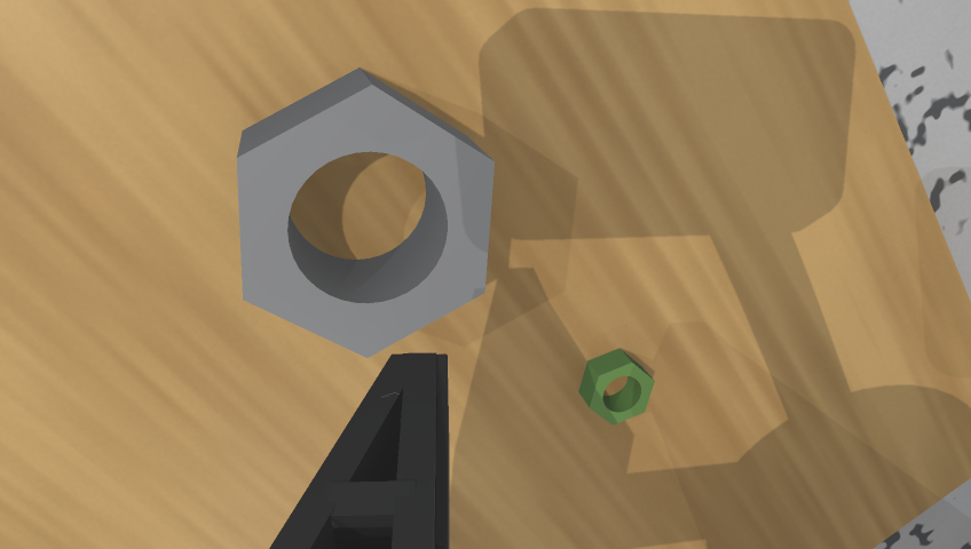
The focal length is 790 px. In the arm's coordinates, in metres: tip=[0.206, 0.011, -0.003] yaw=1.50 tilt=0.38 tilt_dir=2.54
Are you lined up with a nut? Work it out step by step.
Nut: at (623, 398)
Where the gripper would land: (632, 223)
Gap right in the picture: about 0.000 m
Gap up in the picture: about -0.038 m
Picture right, in the arm's axes = (cos(yaw), sin(yaw)) = (cos(1.50), sin(1.50)) = (0.071, 0.997)
Picture up, in the arm's axes = (-sin(yaw), cos(yaw)) = (-0.997, 0.071)
Move = gap right * picture right + gap up * picture up = 0.000 * (0.071, 0.997) + (-0.038) * (-0.997, 0.071) = (0.038, -0.003) m
Goal = tip + move = (0.206, 0.011) + (0.038, -0.003) = (0.244, 0.008) m
Length of the move = sqrt(0.038^2 + (-0.003)^2) = 0.038 m
Lined up (within 0.02 m)? 0.038 >= 0.02, so no
